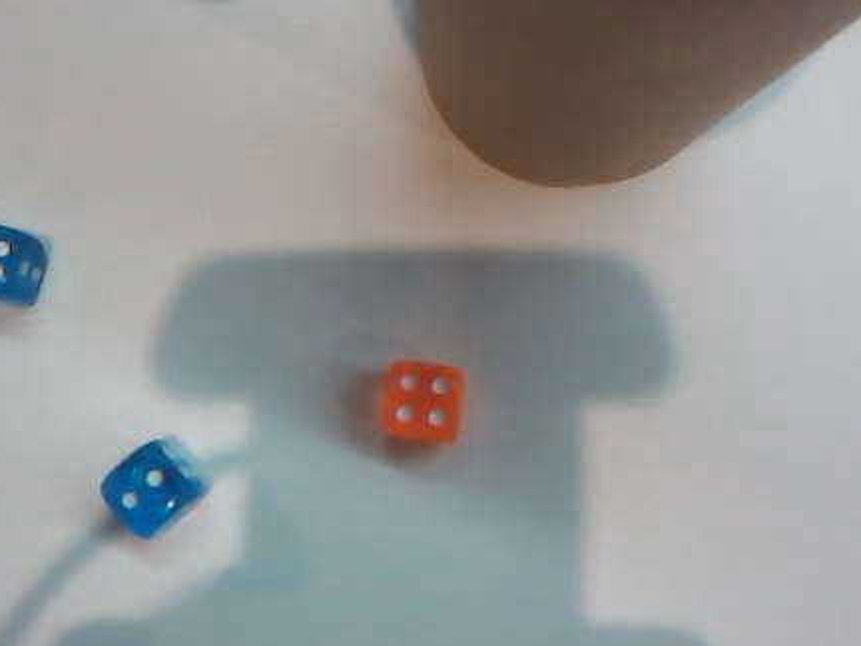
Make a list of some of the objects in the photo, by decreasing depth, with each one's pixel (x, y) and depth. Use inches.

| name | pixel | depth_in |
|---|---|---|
| blue die | [156, 483] | 5.4 |
| orange die | [423, 399] | 5.4 |

